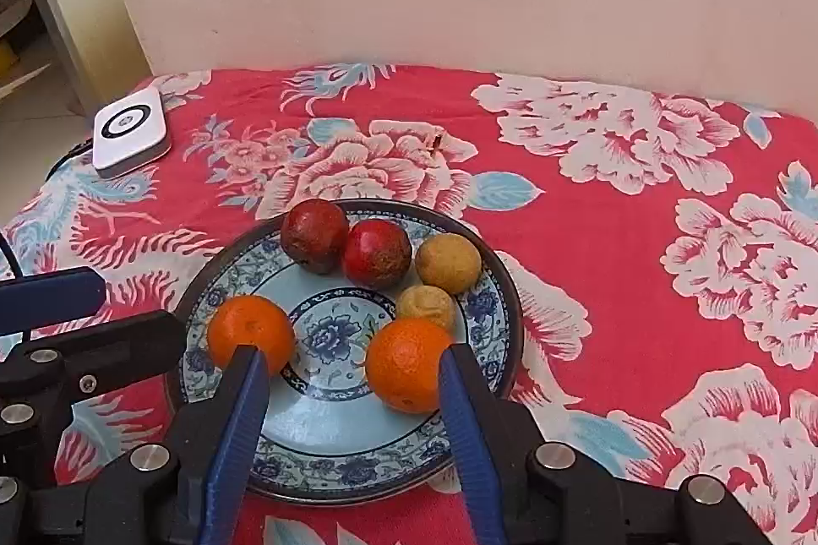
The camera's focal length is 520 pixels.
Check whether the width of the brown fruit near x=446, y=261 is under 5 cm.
Yes
